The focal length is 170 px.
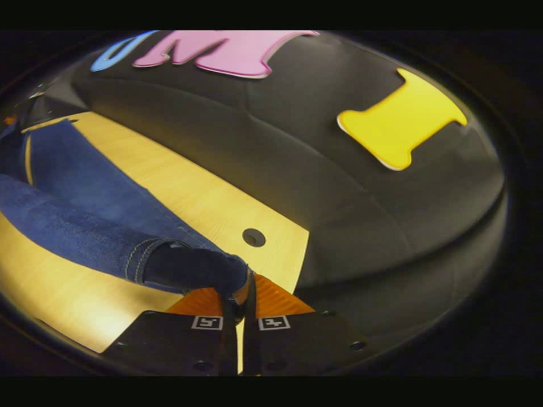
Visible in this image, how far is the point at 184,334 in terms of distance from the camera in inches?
1.72

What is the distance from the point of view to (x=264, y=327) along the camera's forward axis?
5.9cm

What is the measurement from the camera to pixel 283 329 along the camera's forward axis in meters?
0.06

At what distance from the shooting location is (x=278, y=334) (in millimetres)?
53

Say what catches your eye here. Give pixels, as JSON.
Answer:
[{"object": "cuff", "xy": [191, 268]}]

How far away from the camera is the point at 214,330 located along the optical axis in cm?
5.2

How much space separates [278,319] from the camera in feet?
0.22

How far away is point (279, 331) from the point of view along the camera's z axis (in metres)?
0.06

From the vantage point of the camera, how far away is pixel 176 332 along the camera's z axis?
4.4 centimetres
